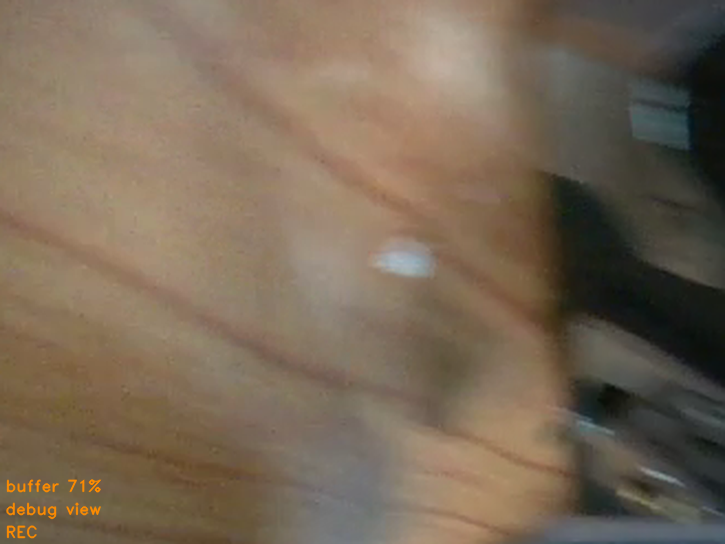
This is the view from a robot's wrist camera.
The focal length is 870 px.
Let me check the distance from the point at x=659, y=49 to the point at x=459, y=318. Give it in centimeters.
3.4 centimeters
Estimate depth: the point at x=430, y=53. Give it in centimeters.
7.1 centimeters
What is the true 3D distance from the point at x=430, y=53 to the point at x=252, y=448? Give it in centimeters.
3.7 centimeters
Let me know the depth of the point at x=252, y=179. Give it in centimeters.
6.5 centimeters
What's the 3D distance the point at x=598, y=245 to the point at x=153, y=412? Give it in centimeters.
4.6 centimeters
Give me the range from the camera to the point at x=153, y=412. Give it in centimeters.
6.8 centimeters
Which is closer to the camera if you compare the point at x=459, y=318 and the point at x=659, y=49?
the point at x=659, y=49
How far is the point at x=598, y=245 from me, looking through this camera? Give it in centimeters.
8.6 centimeters
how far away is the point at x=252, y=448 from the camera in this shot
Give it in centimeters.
7.8 centimeters
